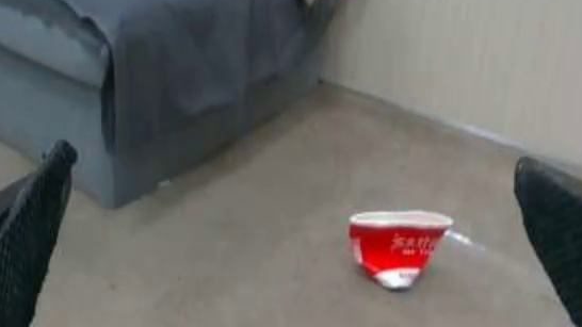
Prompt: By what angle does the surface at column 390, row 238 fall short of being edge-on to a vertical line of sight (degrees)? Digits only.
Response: 1

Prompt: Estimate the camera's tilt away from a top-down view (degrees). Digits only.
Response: 67

